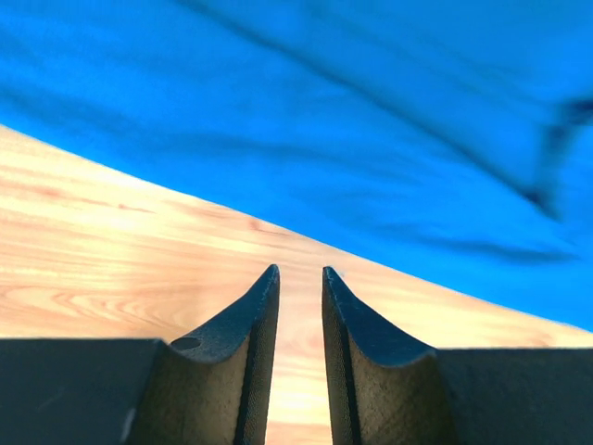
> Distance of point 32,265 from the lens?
22.5cm
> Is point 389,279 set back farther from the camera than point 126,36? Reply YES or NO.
YES
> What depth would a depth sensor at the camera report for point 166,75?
16.7cm
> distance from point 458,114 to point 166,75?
14.6cm
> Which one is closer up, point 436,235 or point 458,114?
point 458,114
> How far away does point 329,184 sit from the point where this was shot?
20.3cm
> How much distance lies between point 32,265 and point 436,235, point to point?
25.5cm
